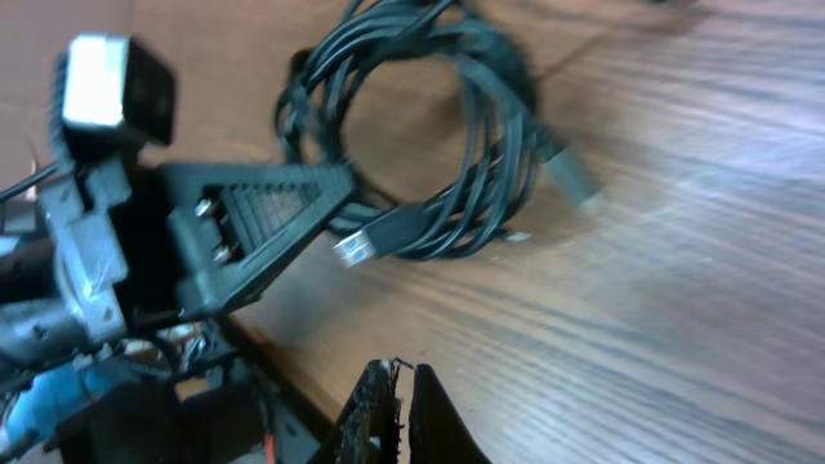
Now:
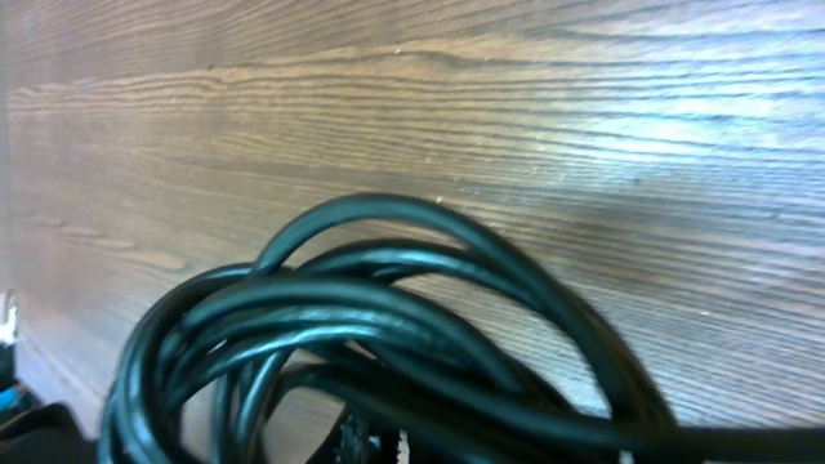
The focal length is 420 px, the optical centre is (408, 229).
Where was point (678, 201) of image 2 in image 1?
[705, 164]
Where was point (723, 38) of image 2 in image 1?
[787, 24]
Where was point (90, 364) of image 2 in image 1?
hidden
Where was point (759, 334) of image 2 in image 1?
[741, 284]
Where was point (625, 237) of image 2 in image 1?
[651, 188]
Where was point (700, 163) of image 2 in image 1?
[733, 134]
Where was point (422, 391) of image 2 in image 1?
on the gripper
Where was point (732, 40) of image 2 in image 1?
[795, 27]
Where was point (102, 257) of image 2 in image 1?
[199, 140]
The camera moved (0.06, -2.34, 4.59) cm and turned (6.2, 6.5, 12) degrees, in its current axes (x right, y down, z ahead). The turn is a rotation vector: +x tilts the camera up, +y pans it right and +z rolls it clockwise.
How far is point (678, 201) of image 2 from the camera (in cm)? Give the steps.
Match in image 1: (705, 164)
Lens distortion: small
Without the rotation = (705, 164) rotated by (-6.2, -6.5, -12) degrees = (621, 162)
Shift in x = 621 - 678 = -57 px
Pixels from centre = 621 - 408 = 213 px
Depth = (focal length · move right - pixels from centre · move ahead) / shift = (420 · 0.06 - 213 · 4.59) / (-57) = (25.2 - 977.67) / (-57) = -952.47 / (-57) = 16.7 cm
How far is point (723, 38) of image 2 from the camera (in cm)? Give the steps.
Match in image 1: (787, 24)
Lens distortion: small
Without the rotation = (787, 24) rotated by (-6.2, -6.5, -12) degrees = (654, 32)
Shift in x = 654 - 723 = -69 px
Pixels from centre = 654 - 408 = 246 px
Depth = (focal length · move right - pixels from centre · move ahead) / shift = (420 · 0.06 - 246 · 4.59) / (-69) = (25.2 - 1129.14) / (-69) = -1103.94 / (-69) = 16.0 cm
